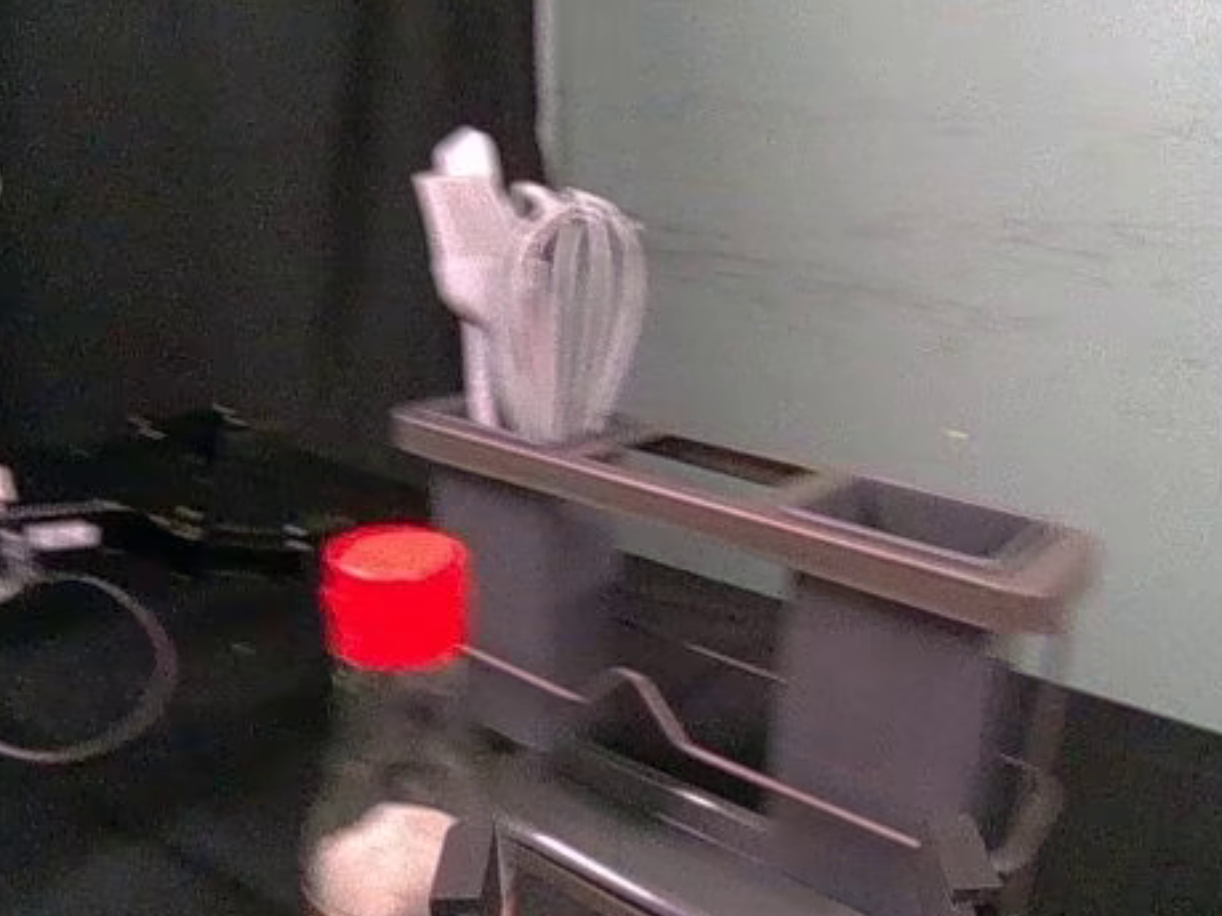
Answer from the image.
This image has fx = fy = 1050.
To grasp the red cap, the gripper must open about 3.1 centimeters.
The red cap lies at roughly 21.7 centimeters from the camera.
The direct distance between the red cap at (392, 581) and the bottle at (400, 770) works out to 4.4 centimeters.
